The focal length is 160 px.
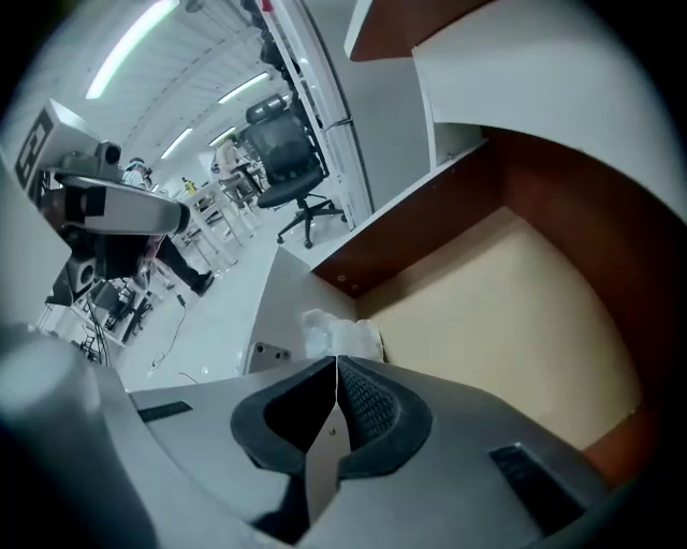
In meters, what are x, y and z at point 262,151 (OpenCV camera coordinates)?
(-0.673, -1.066, 1.118)

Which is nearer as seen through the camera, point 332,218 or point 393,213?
point 393,213

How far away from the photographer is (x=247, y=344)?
11.4 cm

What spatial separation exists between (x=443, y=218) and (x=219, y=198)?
6.812 ft

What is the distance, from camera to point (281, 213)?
78.87 inches

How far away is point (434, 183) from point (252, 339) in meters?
0.223

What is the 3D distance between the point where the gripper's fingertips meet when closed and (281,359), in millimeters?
53

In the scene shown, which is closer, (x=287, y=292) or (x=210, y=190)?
(x=287, y=292)

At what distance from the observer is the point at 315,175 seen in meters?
1.017

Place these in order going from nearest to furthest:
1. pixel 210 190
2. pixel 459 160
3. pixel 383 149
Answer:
1. pixel 459 160
2. pixel 383 149
3. pixel 210 190

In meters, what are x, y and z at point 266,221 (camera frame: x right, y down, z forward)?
(-0.999, -0.732, 2.025)

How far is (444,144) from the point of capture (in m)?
0.120

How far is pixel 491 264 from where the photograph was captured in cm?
14.8

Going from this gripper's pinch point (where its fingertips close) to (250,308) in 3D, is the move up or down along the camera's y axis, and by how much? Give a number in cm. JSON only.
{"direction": "down", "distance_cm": 17.5}

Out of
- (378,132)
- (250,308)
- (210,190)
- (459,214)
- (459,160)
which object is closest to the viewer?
(459,160)

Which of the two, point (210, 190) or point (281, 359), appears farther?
point (210, 190)

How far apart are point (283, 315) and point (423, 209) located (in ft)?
0.610

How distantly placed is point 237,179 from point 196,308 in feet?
7.107

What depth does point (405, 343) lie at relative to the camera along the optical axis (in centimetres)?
18.1

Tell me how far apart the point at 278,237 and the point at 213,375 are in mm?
1210

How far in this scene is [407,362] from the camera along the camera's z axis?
167 millimetres

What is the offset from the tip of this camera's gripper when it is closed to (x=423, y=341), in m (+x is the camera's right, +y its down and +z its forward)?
(0.102, 0.023, 0.061)

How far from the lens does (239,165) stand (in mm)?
926

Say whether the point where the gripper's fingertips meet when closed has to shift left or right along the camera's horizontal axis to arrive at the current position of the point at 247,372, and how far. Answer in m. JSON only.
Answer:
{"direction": "left", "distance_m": 0.069}

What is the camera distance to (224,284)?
4.472 ft

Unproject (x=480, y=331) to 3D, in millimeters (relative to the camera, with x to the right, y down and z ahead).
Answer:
(140, 57, 129)

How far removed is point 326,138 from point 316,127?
91 millimetres
